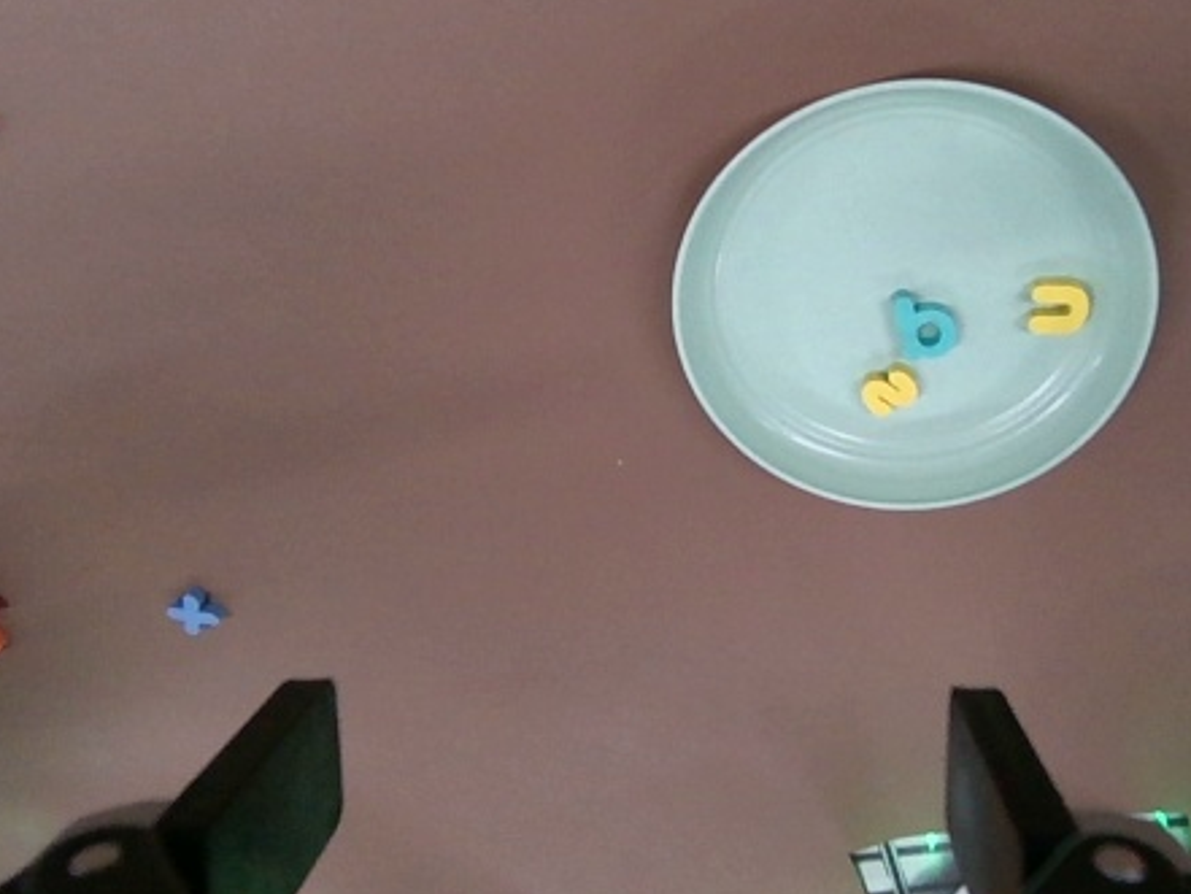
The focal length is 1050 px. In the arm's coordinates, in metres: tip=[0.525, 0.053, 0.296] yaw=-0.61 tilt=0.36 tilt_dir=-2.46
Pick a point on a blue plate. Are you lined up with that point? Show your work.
Blue plate: pixel (946, 193)
Where the gripper would land: (759, 157)
Error right in the image ≈ 0.076 m
Error up in the image ≈ -0.015 m
Image right, in the arm's axes = (cos(yaw), sin(yaw)) = (cos(-0.61), sin(-0.61)) = (0.820, -0.573)
Image up, in the arm's axes = (-sin(yaw), cos(yaw)) = (0.573, 0.820)
Move = error right × image right + error up × image up = 0.076 × (0.820, -0.573) + (-0.015) × (0.573, 0.820) = (0.054, -0.056) m
Goal = tip + move = (0.525, 0.053) + (0.054, -0.056) = (0.579, -0.003) m
Distance to move = √(0.054² + (-0.056)²) = 0.078 m
Lined up (within 0.02 m)? 0.078 ≥ 0.02, so no
